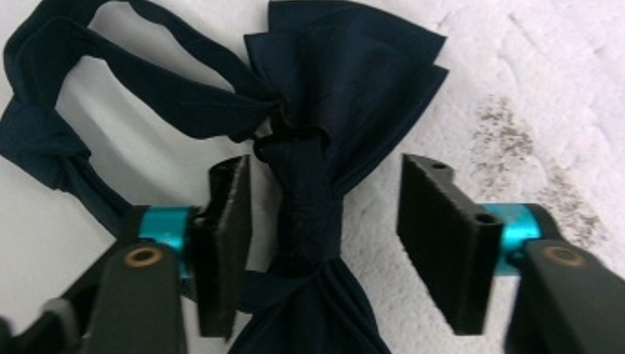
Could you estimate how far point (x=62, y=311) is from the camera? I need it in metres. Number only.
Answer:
0.059
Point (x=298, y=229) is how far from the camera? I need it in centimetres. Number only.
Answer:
8.7
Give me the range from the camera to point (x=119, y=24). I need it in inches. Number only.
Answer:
4.3
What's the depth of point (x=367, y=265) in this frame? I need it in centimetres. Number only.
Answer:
11.7
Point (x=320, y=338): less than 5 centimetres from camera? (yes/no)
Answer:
no
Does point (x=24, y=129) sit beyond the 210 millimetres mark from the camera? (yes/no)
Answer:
no
